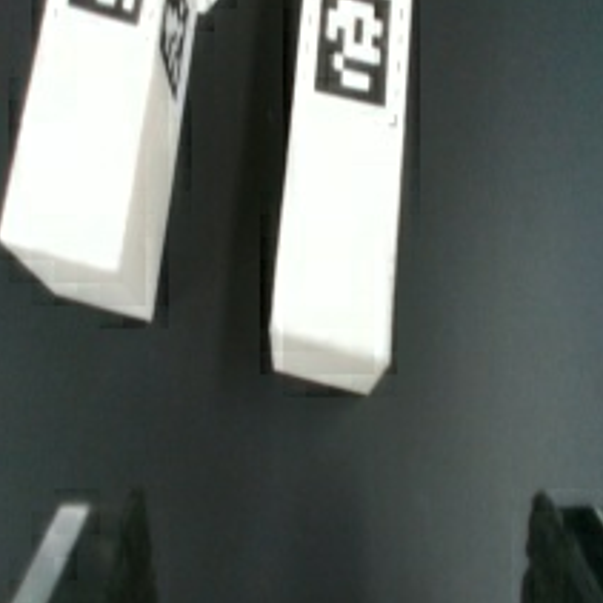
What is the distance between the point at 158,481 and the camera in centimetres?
13.6

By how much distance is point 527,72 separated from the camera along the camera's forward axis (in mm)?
163

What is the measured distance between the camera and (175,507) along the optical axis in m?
0.14

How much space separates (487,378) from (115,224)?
11.4 cm

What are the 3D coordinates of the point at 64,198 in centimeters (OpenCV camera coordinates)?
(-6.0, -1.5, 11.7)

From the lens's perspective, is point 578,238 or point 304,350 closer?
point 304,350

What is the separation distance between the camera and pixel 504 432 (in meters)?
0.14

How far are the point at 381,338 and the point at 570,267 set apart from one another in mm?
82

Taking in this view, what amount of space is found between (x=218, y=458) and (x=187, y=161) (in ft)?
0.19

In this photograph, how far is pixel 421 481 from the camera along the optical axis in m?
0.14

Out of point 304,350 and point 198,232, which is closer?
point 304,350

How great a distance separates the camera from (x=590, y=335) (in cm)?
14.9

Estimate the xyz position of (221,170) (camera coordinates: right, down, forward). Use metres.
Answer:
(-0.027, -0.025, 0.152)

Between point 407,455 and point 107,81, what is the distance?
10.6 centimetres

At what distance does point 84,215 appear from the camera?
117mm

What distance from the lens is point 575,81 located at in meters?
0.16

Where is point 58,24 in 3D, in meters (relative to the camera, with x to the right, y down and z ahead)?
(-0.066, -0.042, 0.124)

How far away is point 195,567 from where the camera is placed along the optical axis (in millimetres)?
133

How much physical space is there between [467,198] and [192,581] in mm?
112

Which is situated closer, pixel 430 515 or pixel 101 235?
pixel 101 235
